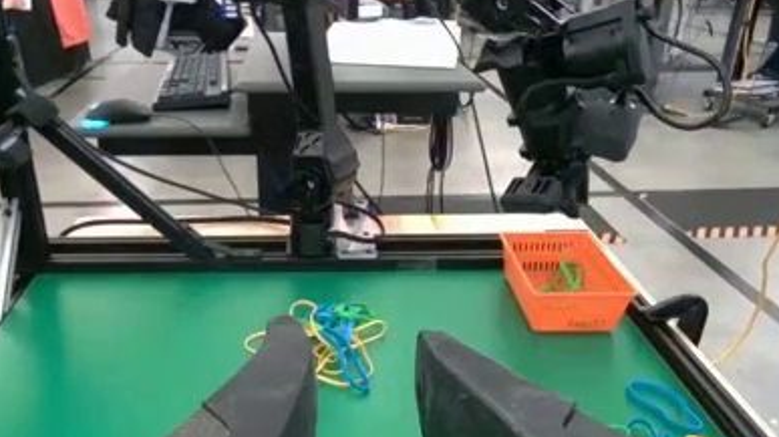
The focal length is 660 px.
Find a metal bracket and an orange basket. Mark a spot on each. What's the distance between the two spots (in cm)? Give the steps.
Metal bracket: pixel (9, 228), depth ≈ 77.8 cm
Orange basket: pixel (550, 258), depth ≈ 81.1 cm
Offset across the image ≈ 65.7 cm
Depth offset = 81.1 - 77.8 = 3.3 cm
Distance = √(offset across the image² + depth offset²) = √(65.7² + 3.3²) = 65.8 cm
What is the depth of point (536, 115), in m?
0.648
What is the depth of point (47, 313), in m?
0.753
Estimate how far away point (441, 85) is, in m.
1.184
